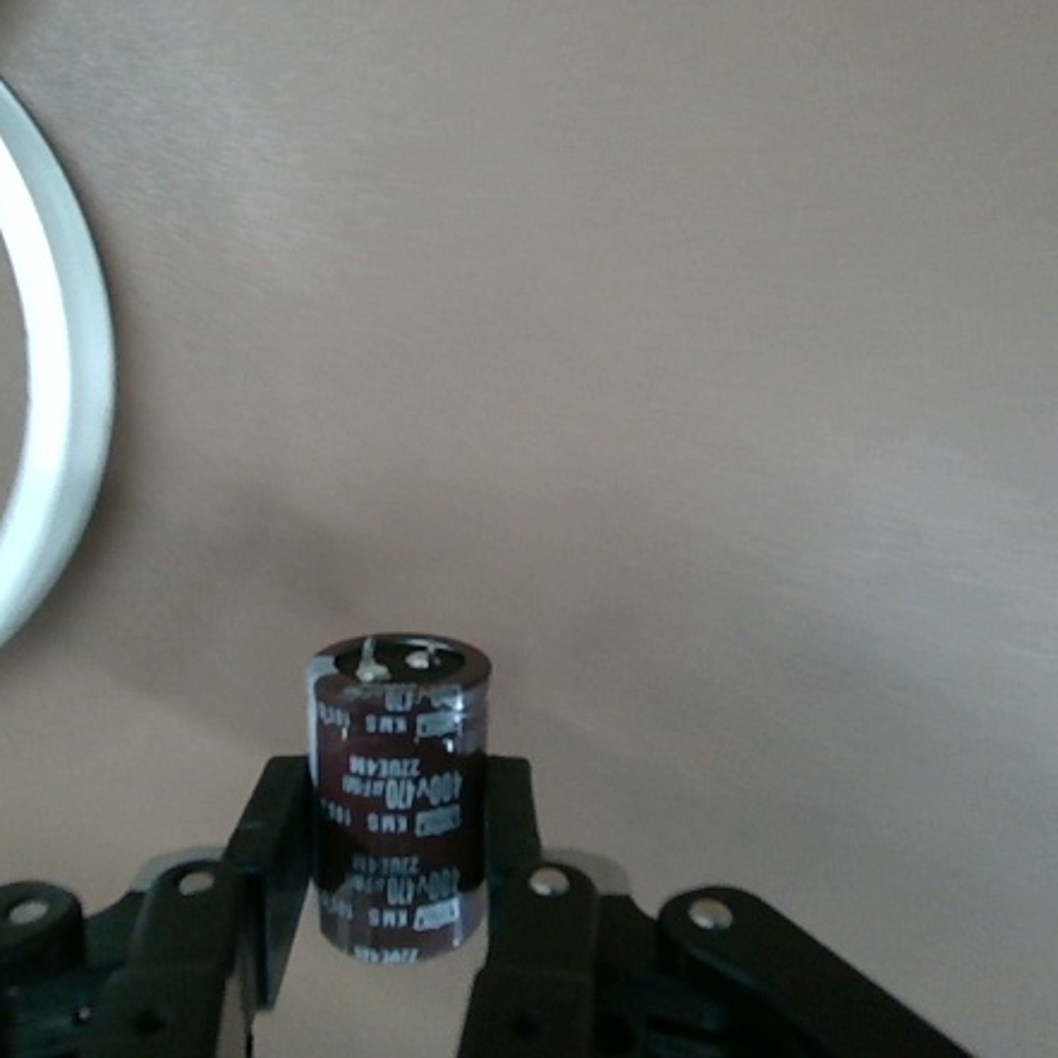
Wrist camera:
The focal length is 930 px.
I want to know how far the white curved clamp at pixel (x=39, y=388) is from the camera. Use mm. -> Approximately 167 millimeters.
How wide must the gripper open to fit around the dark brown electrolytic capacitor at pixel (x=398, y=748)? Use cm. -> Approximately 2.7 centimeters.
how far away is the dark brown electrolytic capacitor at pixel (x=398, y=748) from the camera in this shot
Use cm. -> Approximately 13.8 centimeters.
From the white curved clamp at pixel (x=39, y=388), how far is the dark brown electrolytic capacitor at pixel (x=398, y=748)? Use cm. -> Approximately 9.2 centimeters.
